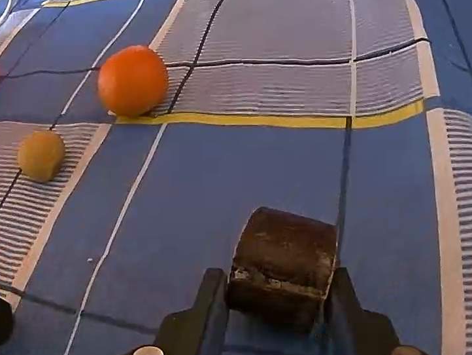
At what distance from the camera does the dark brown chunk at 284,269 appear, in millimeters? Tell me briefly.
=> The dark brown chunk at 284,269 sits 110 mm from the camera.
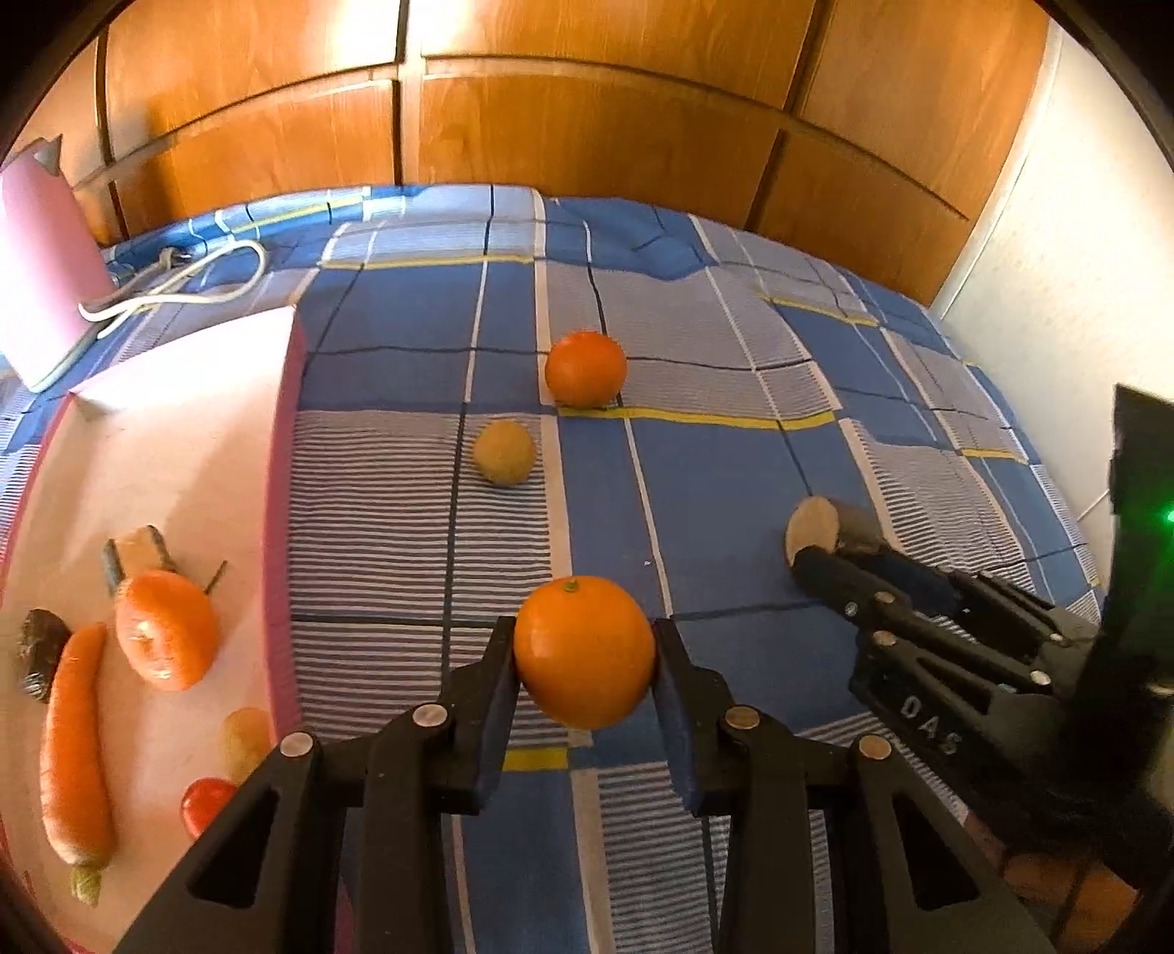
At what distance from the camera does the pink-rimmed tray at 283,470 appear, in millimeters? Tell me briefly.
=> The pink-rimmed tray at 283,470 sits 155 mm from the camera.
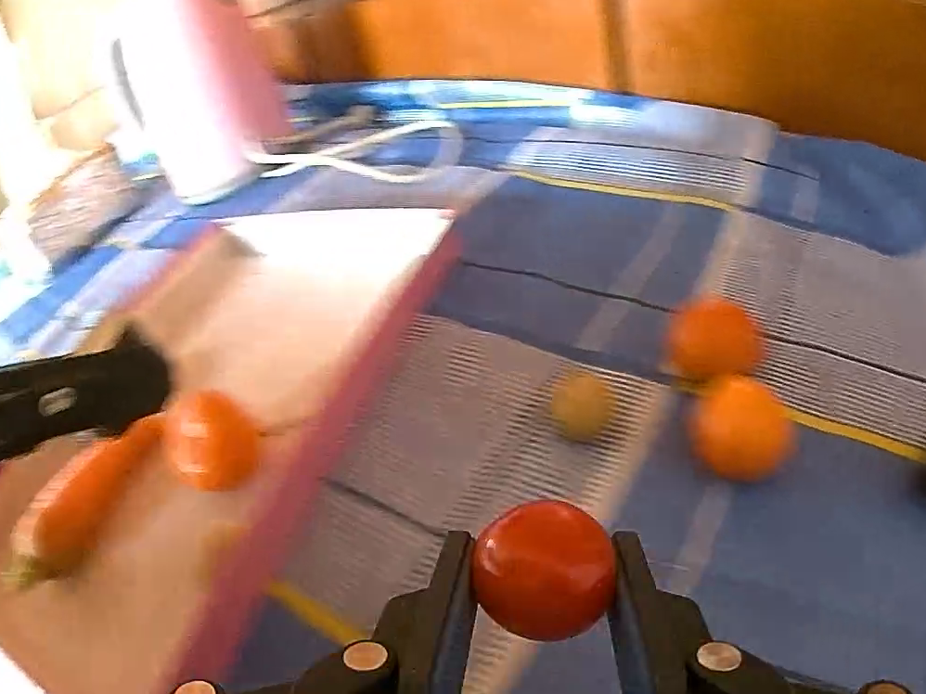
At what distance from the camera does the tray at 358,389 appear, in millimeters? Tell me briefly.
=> The tray at 358,389 sits 233 mm from the camera.
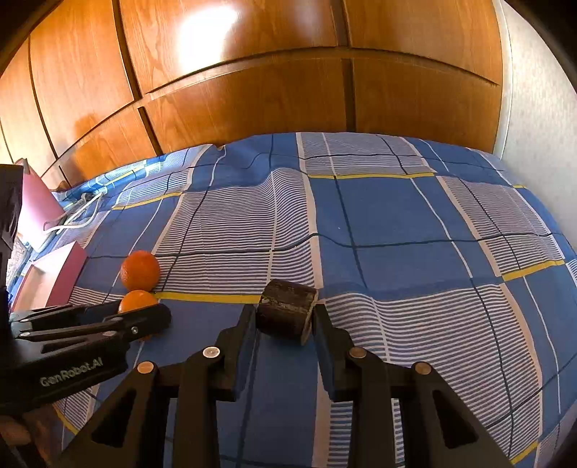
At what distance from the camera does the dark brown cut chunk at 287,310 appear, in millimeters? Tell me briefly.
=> The dark brown cut chunk at 287,310 sits 110 mm from the camera.
